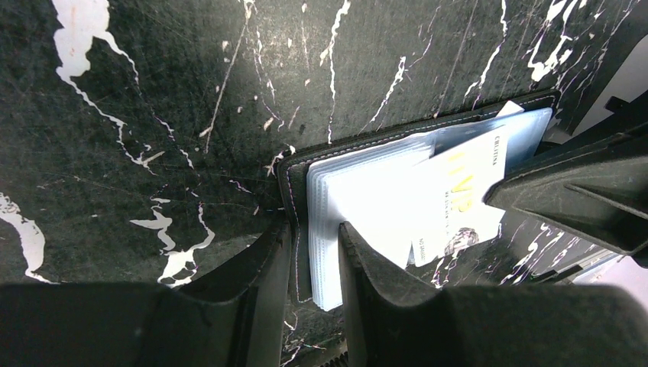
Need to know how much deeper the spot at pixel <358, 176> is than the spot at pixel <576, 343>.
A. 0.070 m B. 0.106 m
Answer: B. 0.106 m
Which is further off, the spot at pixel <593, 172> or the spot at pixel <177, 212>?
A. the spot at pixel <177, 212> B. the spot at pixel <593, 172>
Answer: B. the spot at pixel <593, 172>
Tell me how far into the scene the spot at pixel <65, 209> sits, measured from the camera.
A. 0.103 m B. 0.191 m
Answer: A. 0.103 m
